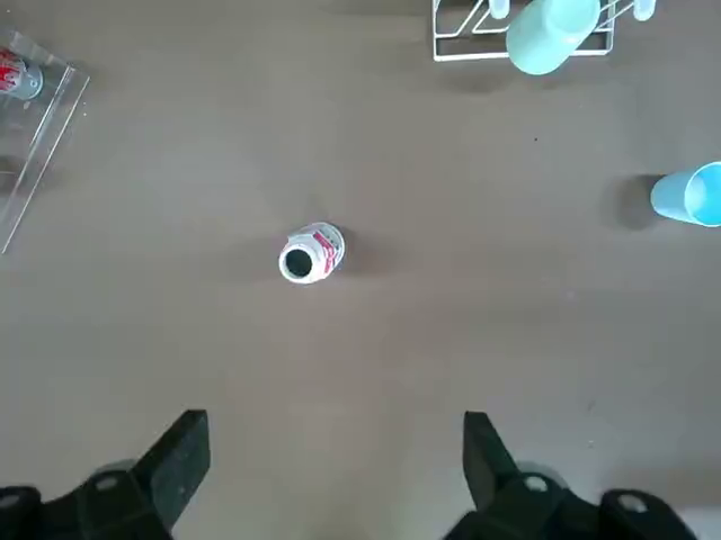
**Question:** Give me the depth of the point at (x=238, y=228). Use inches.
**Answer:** Roughly 24.3 in from the viewpoint.

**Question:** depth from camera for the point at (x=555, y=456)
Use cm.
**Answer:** Somewhere near 66.4 cm.

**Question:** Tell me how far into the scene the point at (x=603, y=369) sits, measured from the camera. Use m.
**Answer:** The camera is 0.641 m from the point at (x=603, y=369).

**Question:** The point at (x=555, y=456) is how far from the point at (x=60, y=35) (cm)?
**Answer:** Around 92.3 cm.

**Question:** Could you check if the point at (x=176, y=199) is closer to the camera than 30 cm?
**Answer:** no

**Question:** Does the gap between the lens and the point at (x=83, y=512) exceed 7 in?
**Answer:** no

